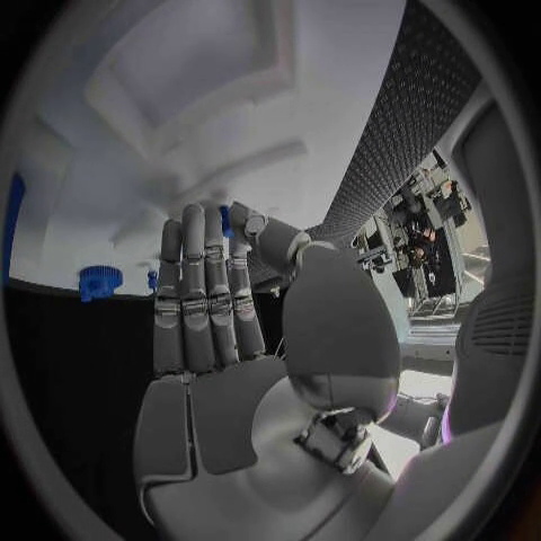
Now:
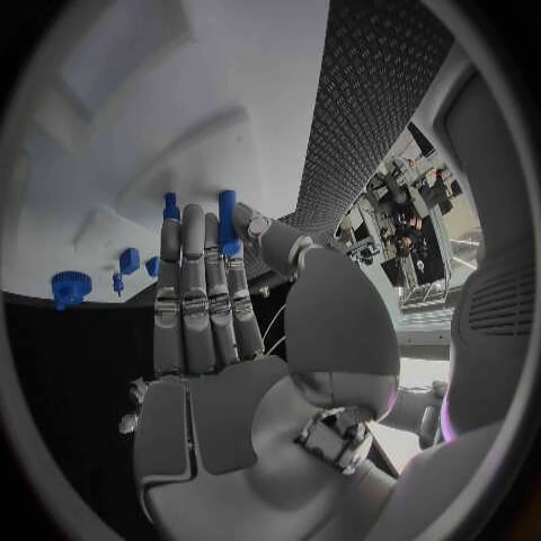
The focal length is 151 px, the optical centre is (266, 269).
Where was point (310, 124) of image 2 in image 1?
[349, 157]
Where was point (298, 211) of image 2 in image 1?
[323, 223]
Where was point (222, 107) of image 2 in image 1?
[285, 140]
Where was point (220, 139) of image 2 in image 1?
[277, 165]
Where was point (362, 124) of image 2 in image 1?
[390, 155]
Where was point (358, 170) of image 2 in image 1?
[381, 190]
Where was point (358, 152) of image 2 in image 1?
[383, 176]
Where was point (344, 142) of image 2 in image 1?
[372, 169]
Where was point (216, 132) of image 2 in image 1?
[275, 159]
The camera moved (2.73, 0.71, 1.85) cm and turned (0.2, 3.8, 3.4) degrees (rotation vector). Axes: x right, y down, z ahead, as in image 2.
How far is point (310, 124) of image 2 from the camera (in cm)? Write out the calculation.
Match in image 1: (349, 157)
Lens distortion: too large to triangulate
Depth ≈ 9.5 cm
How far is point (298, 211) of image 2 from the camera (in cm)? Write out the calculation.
Match in image 1: (323, 223)
Lens distortion: too large to triangulate
Depth ≈ 24.2 cm
